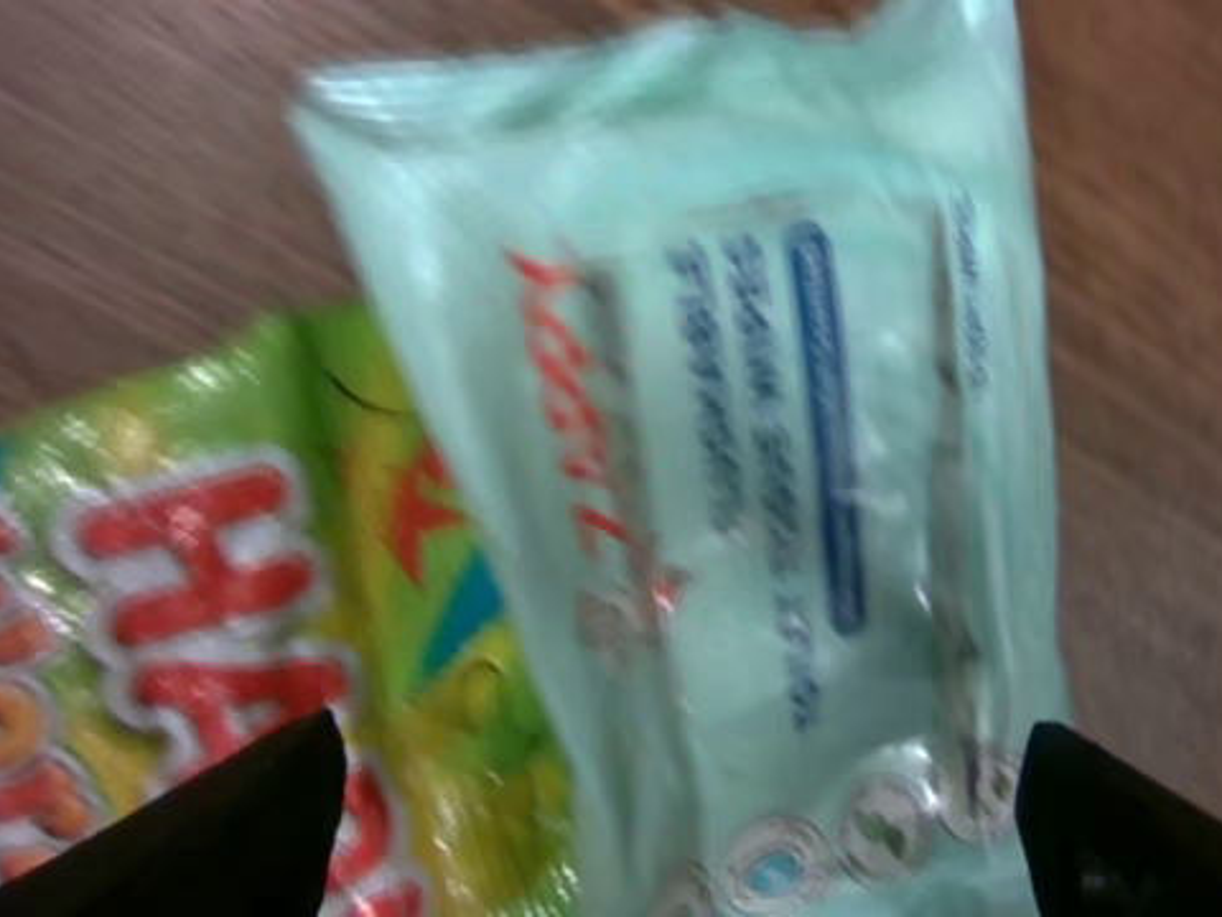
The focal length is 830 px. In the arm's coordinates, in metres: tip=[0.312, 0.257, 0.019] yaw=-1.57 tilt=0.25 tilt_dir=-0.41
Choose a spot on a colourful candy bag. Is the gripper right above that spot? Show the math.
Colourful candy bag: at (182, 564)
Spot straight below the gripper: (674, 735)
Error right in the image ~ -0.057 m
Error up in the image ~ 0.022 m
Image right, in the arm's axes = (cos(yaw), sin(yaw)) = (cos(-1.57), sin(-1.57)) = (0.001, -1.000)
Image up, in the arm's axes = (-sin(yaw), cos(yaw)) = (1.000, 0.001)
Move = error right * image right + error up * image up = -0.057 * (0.001, -1.000) + 0.022 * (1.000, 0.001) = (0.022, 0.057) m
Goal = tip + move = (0.312, 0.257) + (0.022, 0.057) = (0.334, 0.314) m
Length of the move = sqrt(0.022**2 + 0.057**2) = 0.061 m
Lined up (within 0.02 m)? 0.061 >= 0.02, so no
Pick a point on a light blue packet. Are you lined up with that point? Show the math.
Light blue packet: at (691, 227)
Spot straight below the gripper: (674, 735)
Error right in the image ~ 0.001 m
Error up in the image ~ 0.059 m
Image right, in the arm's axes = (cos(yaw), sin(yaw)) = (cos(-1.57), sin(-1.57)) = (0.001, -1.000)
Image up, in the arm's axes = (-sin(yaw), cos(yaw)) = (1.000, 0.001)
Move = error right * image right + error up * image up = 0.001 * (0.001, -1.000) + 0.059 * (1.000, 0.001) = (0.059, -0.001) m
Goal = tip + move = (0.312, 0.257) + (0.059, -0.001) = (0.371, 0.256) m
Length of the move = sqrt(0.059**2 + (-0.001)**2) = 0.059 m
Lined up (within 0.02 m)? 0.059 >= 0.02, so no
